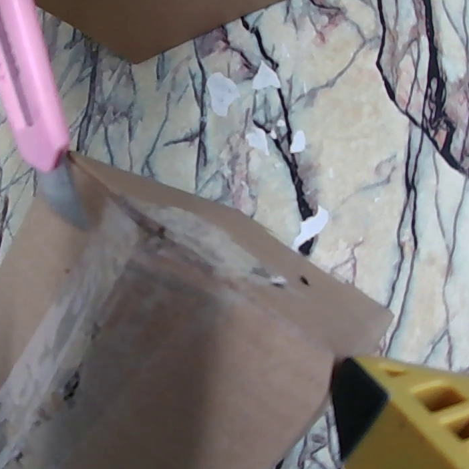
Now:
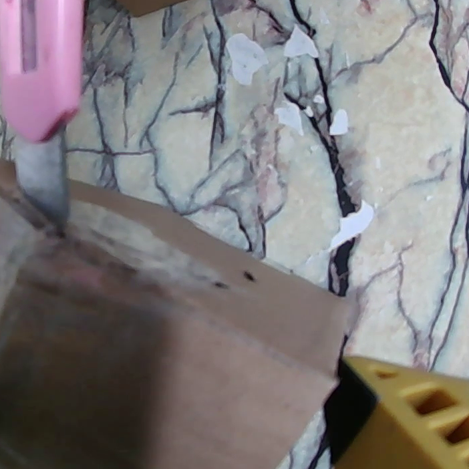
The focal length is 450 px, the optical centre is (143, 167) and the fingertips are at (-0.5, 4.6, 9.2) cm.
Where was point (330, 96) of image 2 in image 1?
[290, 120]
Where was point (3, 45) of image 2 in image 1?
[7, 107]
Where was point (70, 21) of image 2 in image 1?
[45, 87]
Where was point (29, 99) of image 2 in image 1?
[35, 144]
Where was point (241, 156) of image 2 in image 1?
[220, 176]
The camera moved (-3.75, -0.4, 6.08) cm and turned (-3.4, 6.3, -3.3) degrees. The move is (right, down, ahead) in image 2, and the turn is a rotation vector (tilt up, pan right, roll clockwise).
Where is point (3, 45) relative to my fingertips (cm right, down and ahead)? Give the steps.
In image 1: (7, 107)
Lens distortion: small
Corrected for the turn = (7, 107) rotated by (3.4, -6.3, 3.3) degrees = (-46, 67)
Parallax in x = -46 − 3 = -49 px
Pixels from centre = -46 − 143 = -189 px
Depth = (focal length × move right − pixels from centre × move ahead) ÷ parallax = (450 × (-3.75) − (-189) × 6.08) ÷ (-49) = (-1687.5 − (-1149.12)) ÷ (-49) = -538.38 ÷ (-49) = 11.0 cm
Right of the camera ≈ -3.7 cm
Down from the camera ≈ -3.2 cm
Offset = (right, down, depth) − fingertips = (-3.7, -3.2, 11.0) − (-0.5, 4.6, 9.2) = (-3.2, -7.8, 1.8) cm
Is that point where the fingertips would close? no
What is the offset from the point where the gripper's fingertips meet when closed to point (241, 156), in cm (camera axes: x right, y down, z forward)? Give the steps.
In image 1: (220, 176)
Lens distortion: small
Corrected for the turn = (220, 176) rotated by (3.4, -6.3, 3.3) degrees = (170, 152)
Parallax in x = 170 − 241 = -71 px
Pixels from centre = 170 − 143 = 27 px
Depth = (focal length × move right − pixels from centre × move ahead) ÷ parallax = (450 × (-3.75) − 27 × 6.08) ÷ (-71) = (-1687.5 − 164.16) ÷ (-71) = -1851.66 ÷ (-71) = 26.1 cm
Right of the camera = (x − centre x) × depth ÷ focal length = (241 − 143) × 26.1 ÷ 450 = 5.7 cm
Down from the camera = (y − centre y) × depth ÷ focal length = (156 − 167) × 26.1 ÷ 450 = -0.6 cm
Offset = (right, down, depth) − fingertips = (5.7, -0.6, 26.1) − (-0.5, 4.6, 9.2) = (6.2, -5.2, 16.9) cm
Is that point where the fingertips would close? no
